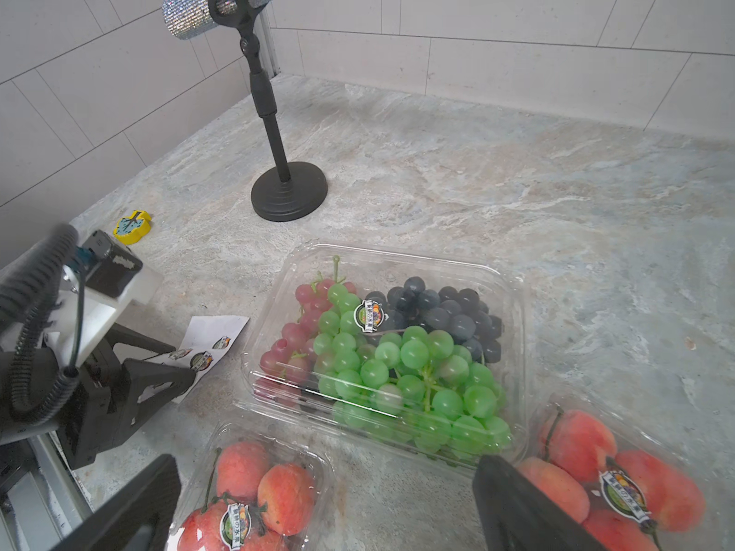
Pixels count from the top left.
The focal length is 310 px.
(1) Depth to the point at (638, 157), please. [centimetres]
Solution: approximately 45.4cm
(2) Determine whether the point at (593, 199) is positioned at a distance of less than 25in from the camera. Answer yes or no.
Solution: yes
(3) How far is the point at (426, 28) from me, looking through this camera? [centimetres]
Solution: approximately 55.2cm
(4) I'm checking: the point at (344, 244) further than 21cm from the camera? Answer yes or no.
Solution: yes
